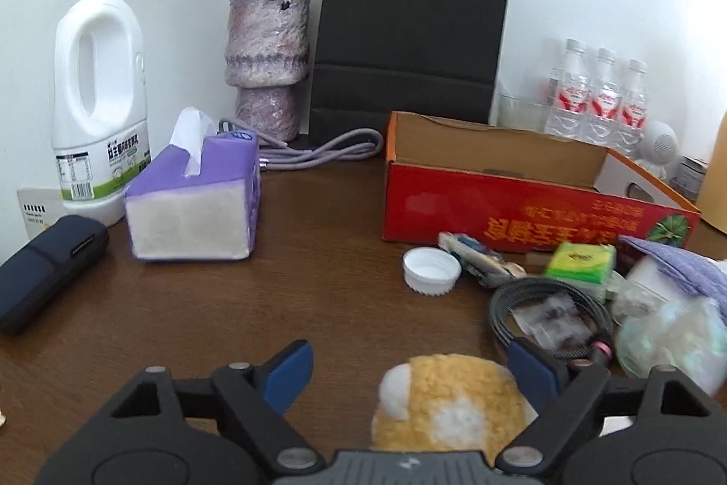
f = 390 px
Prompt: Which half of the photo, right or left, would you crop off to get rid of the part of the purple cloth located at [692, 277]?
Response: right

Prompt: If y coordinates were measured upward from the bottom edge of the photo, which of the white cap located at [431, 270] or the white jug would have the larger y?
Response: the white jug

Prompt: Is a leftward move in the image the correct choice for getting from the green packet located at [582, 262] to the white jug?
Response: yes

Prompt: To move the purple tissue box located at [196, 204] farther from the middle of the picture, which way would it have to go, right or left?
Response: left

